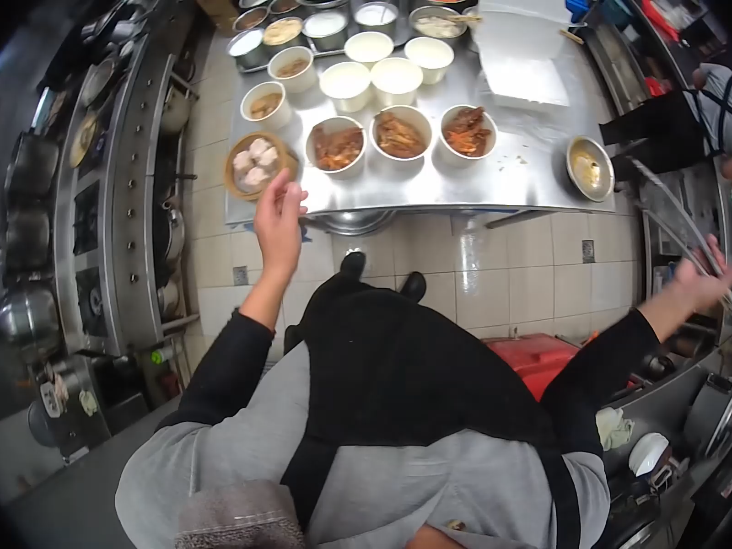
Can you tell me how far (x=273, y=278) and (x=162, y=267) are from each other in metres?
1.32

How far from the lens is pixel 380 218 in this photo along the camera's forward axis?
1.12 metres

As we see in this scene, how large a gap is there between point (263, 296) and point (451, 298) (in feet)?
3.86

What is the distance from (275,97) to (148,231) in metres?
1.05

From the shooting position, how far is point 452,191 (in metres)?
0.53

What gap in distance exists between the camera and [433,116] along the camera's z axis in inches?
20.12

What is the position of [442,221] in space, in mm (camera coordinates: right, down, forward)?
(380, -266, 1359)

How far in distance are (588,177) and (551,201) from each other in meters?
0.14

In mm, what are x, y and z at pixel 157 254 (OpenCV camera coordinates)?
(-1107, -112, 1191)

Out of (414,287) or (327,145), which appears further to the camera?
(414,287)

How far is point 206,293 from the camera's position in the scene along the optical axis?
1.58 metres

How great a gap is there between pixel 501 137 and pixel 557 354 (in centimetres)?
93.1

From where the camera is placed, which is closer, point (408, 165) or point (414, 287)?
point (408, 165)

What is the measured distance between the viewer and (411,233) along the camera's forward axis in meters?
1.35

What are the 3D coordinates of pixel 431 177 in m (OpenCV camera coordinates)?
(0.131, -0.194, 0.529)

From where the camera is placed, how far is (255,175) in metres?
0.48

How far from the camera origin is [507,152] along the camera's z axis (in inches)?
19.73

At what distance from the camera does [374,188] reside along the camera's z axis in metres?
0.53

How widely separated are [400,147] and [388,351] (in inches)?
13.69

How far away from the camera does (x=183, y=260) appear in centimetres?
154.2
